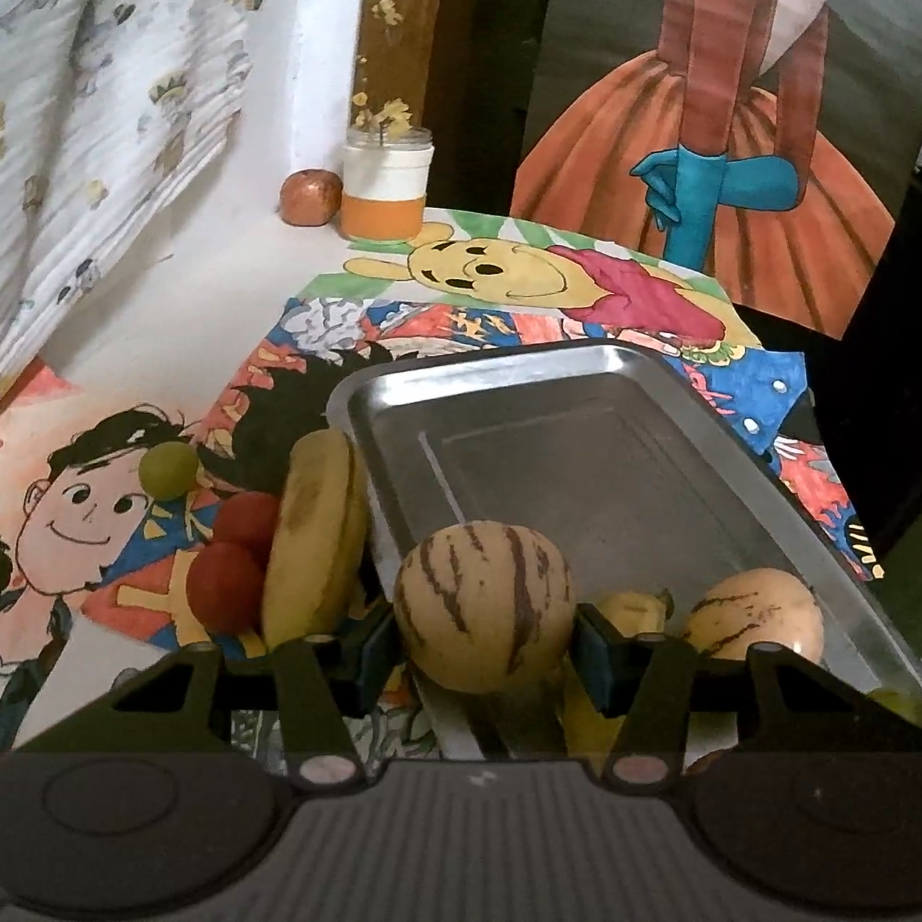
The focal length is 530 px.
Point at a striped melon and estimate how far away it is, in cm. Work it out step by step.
Pixel: (485, 598)
Endpoints: (398, 621), (572, 592)
Size in pixels = √((572 − 398)² + (621 − 592)²) = 176 px
True size ≈ 4.5 cm
Depth = focal length × true size / size in pixels = 530 × 4.5 / 176 = 13.6 cm
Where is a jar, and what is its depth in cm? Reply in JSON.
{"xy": [385, 173], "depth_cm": 40.1}
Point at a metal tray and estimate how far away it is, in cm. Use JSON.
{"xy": [585, 443], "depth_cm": 27.3}
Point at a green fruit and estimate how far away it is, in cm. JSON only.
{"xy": [169, 469], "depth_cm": 20.0}
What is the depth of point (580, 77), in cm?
55.3
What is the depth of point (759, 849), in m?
0.041
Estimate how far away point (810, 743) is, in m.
0.057
